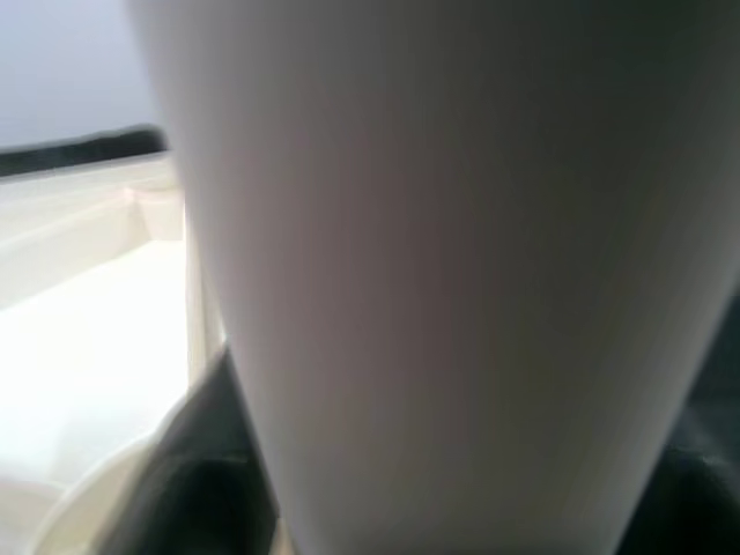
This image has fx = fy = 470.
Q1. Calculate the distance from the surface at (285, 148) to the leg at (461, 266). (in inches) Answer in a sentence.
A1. In the real scene, the surface at (285, 148) and the leg at (461, 266) are separated by 0.9 in, point to point.

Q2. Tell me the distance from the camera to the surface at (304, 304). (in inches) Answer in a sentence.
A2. The camera is separated from the surface at (304, 304) by 2.2 in.

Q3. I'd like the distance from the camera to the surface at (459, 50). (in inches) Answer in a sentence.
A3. From the lens, the surface at (459, 50) is about 1.6 in away.

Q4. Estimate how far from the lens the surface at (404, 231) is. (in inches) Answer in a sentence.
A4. The surface at (404, 231) sits 1.9 in from the camera.

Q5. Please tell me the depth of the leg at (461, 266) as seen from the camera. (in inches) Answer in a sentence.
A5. The z-distance from the camera to the leg at (461, 266) is 1.9 in.

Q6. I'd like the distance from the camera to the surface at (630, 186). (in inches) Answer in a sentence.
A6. The surface at (630, 186) lies at roughly 1.7 in from the camera.

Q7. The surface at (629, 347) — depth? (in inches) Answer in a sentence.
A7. The scene depth at the surface at (629, 347) is 2.0 in.

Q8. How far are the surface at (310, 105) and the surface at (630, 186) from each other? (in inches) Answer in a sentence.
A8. Between the surface at (310, 105) and the surface at (630, 186), the distance is 1.3 in.

